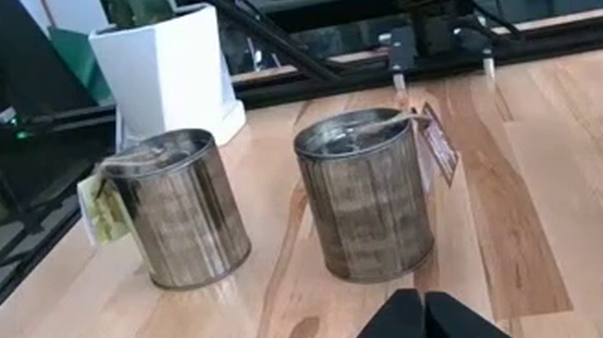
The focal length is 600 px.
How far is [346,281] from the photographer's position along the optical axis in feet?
1.261

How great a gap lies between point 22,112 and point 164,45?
317 millimetres

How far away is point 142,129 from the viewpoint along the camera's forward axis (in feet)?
2.088

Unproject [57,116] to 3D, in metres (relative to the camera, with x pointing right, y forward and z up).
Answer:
(-0.309, 0.812, 0.065)

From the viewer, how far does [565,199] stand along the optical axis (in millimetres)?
405

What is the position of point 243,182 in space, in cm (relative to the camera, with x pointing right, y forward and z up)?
(-5.3, 57.6, -1.4)

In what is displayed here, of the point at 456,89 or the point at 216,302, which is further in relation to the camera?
the point at 456,89

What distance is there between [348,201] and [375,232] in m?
0.027

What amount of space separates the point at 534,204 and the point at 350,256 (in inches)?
5.62

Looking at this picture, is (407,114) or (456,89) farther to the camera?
(456,89)

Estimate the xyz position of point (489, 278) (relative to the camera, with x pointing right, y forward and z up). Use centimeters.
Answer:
(11.3, 34.8, -6.6)

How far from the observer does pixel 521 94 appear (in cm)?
60.8

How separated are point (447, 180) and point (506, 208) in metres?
0.066

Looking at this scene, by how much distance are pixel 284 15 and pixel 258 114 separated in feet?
1.106

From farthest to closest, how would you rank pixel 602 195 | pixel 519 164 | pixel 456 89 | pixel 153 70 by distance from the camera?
pixel 456 89 > pixel 153 70 > pixel 519 164 > pixel 602 195

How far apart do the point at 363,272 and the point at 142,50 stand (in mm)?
333

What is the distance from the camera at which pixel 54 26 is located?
281.6 centimetres

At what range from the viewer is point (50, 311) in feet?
1.469

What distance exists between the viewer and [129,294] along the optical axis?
0.441 meters

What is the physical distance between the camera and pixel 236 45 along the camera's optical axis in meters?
0.853

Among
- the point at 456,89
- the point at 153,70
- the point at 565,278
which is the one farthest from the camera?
the point at 456,89

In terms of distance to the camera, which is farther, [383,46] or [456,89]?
[383,46]

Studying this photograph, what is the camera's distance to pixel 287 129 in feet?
2.246
